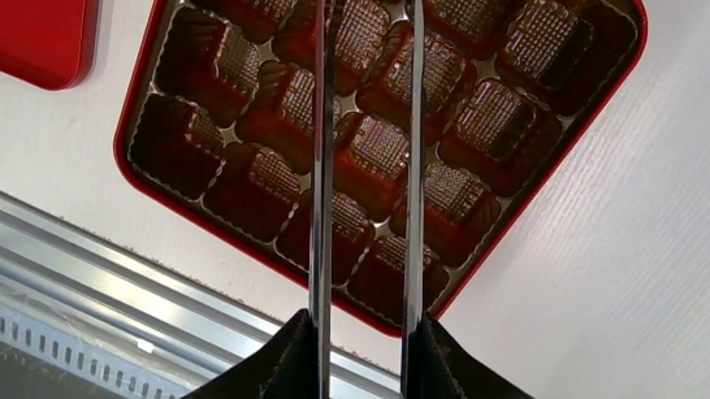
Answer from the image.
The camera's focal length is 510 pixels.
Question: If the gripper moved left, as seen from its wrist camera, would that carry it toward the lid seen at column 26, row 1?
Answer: yes

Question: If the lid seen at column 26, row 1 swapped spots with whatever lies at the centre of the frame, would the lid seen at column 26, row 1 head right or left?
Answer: right

